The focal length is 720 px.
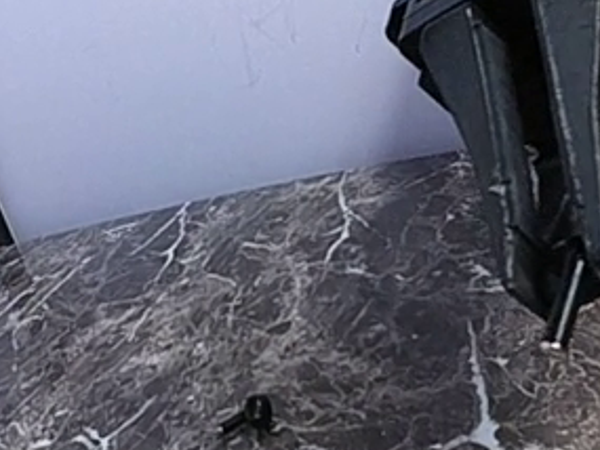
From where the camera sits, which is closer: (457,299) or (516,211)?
(516,211)

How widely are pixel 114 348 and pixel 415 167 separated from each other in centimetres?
32.8

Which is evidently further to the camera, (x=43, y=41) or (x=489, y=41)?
(x=43, y=41)

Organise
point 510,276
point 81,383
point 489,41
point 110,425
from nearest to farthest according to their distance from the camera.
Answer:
1. point 510,276
2. point 489,41
3. point 110,425
4. point 81,383

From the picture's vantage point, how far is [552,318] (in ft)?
0.454

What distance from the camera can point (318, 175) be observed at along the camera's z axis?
0.727 metres

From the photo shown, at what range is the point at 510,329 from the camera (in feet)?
1.278

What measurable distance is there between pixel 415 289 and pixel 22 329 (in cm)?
33.9

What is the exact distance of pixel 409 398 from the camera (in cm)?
36.0

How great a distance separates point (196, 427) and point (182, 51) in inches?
19.68

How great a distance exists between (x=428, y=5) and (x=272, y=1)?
57.1 centimetres

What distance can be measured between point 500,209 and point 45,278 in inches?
24.05

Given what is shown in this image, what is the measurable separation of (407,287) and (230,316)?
12.5 centimetres

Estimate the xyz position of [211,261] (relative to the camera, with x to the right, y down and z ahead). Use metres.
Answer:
(-0.073, 0.030, 0.595)

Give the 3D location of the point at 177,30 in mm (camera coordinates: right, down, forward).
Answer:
(-133, -214, 768)

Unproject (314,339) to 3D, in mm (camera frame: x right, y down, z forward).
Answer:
(9, 70, 439)

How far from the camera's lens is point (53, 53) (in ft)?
2.644

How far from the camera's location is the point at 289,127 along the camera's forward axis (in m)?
0.789

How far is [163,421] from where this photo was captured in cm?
40.2

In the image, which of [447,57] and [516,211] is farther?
[447,57]

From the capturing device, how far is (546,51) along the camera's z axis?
0.154 meters

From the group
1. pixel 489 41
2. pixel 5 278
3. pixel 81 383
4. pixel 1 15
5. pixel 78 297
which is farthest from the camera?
pixel 1 15

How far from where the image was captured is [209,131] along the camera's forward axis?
810 mm
